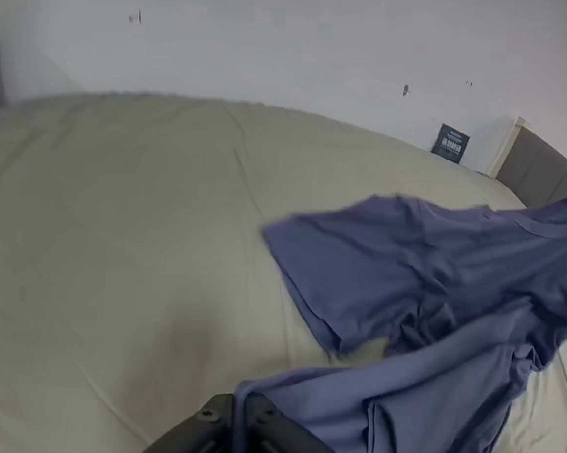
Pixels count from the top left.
> The surface at (x=251, y=72) or the surface at (x=113, y=237): which one is nearer the camera?
surface at (x=113, y=237)
> how far is the surface at (x=251, y=72) from the surface at (x=274, y=131) in real life
(in inches) Digits only.
14.6
> Could you estimate how far the surface at (x=274, y=131) is from the camera? (in inches) Digits only.
26.3
> depth from camera for the surface at (x=366, y=268)
(in inches) Digits only.
12.3
> quick q: the surface at (x=396, y=128) farther from cam than the surface at (x=285, y=124)?
Yes
> Give me the depth of the surface at (x=396, y=325). (in inches) Digits only.
10.6
